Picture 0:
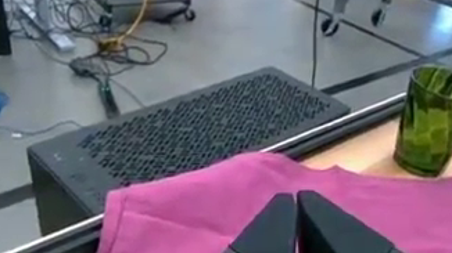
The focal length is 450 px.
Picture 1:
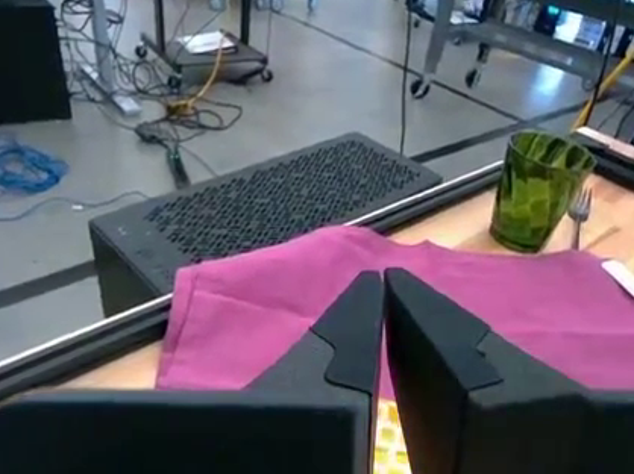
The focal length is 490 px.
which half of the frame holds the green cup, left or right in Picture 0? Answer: right
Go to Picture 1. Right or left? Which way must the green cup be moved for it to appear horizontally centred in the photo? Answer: left
